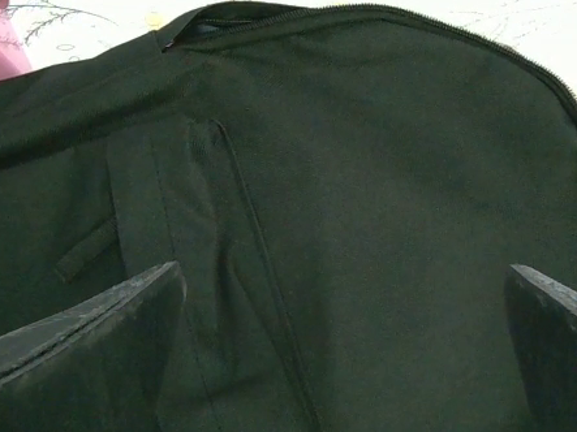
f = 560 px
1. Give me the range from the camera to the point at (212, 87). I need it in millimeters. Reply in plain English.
The estimated depth of the point at (212, 87) from the camera is 276mm.
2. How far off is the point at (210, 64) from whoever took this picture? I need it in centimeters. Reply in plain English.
The point at (210, 64) lies at roughly 27.7cm from the camera.
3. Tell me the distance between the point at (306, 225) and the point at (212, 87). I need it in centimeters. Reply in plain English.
The segment joining the point at (306, 225) and the point at (212, 87) has a length of 8.1cm.
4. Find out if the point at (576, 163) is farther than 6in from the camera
Yes.
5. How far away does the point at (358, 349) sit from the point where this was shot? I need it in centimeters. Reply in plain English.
From the viewpoint of this photo, the point at (358, 349) is 26.1cm away.
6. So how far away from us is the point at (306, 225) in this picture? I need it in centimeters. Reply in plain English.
Relative to the camera, the point at (306, 225) sits at a depth of 27.0cm.
